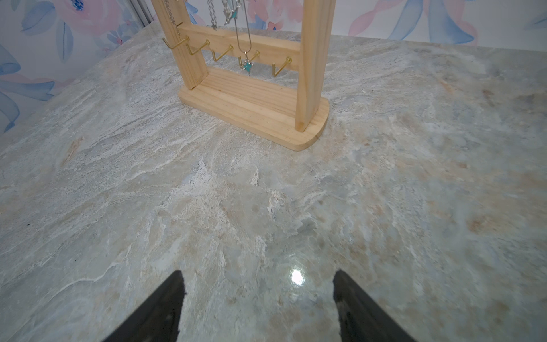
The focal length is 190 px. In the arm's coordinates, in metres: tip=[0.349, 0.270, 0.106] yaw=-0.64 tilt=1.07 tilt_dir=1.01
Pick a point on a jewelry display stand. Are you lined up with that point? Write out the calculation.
Jewelry display stand: at (282, 113)
Going straight down, the gripper lands at: (277, 295)
Offset right in the image: about 0.016 m
Offset up in the image: about 0.204 m
Image right, in the arm's axes = (cos(yaw), sin(yaw)) = (cos(-0.64), sin(-0.64)) = (0.802, -0.597)
Image up, in the arm's axes = (-sin(yaw), cos(yaw)) = (0.597, 0.802)
Move = offset right * image right + offset up * image up = 0.016 * (0.802, -0.597) + 0.204 * (0.597, 0.802) = (0.135, 0.154) m
Target = tip + move = (0.349, 0.270) + (0.135, 0.154) = (0.484, 0.424) m
Distance to move = sqrt(0.135^2 + 0.154^2) = 0.205 m
Lined up (within 0.02 m)? 0.205 >= 0.02, so no
